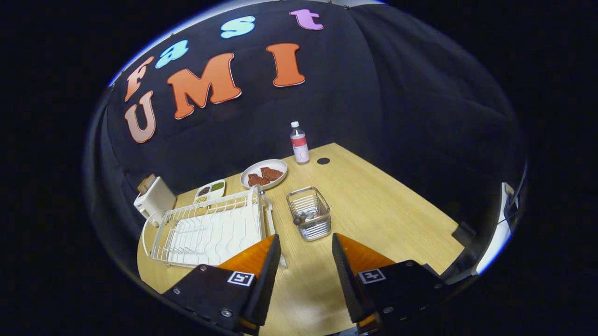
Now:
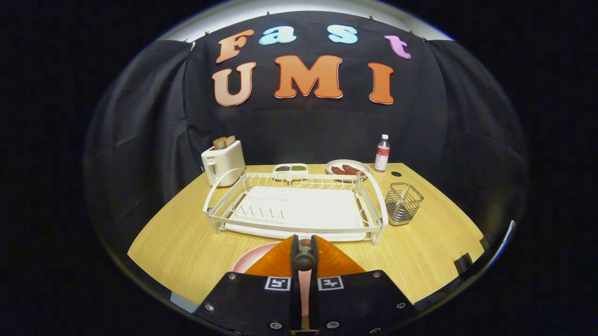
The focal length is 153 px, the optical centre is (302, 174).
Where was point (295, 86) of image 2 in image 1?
[191, 100]
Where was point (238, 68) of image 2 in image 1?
[140, 101]
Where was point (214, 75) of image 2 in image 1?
[125, 115]
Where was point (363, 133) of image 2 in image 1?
[278, 125]
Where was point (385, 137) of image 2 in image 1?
[295, 125]
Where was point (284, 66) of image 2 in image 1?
[176, 85]
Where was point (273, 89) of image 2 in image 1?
[172, 112]
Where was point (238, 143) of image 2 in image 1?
[158, 179]
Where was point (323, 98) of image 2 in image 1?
[222, 102]
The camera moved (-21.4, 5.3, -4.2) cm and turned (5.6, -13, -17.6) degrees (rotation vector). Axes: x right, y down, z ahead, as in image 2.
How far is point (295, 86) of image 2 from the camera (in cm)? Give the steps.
Same point in image 1: (191, 100)
Lens distortion: too large to triangulate
Depth ≈ 63.7 cm
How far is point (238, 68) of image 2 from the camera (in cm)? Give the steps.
Same point in image 1: (140, 101)
Lens distortion: too large to triangulate
Depth ≈ 56.9 cm
